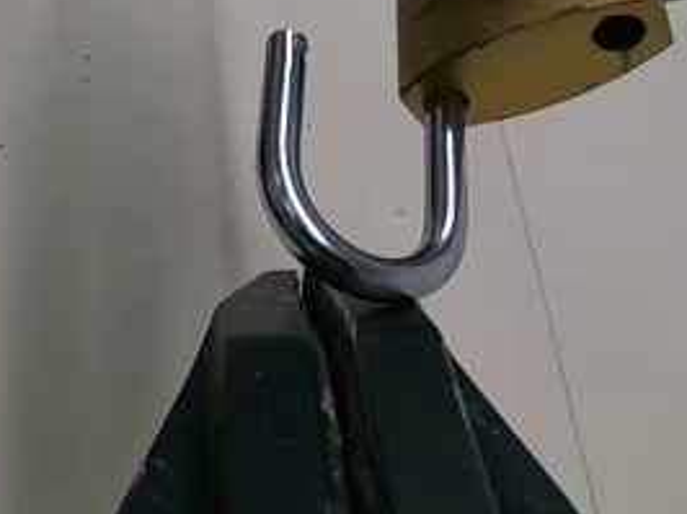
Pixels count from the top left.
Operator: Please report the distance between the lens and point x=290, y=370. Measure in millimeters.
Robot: 73
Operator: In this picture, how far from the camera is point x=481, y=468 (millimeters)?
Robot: 68
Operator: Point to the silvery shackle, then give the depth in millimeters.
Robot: x=380, y=275, 82mm
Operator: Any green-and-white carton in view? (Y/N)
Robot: N.
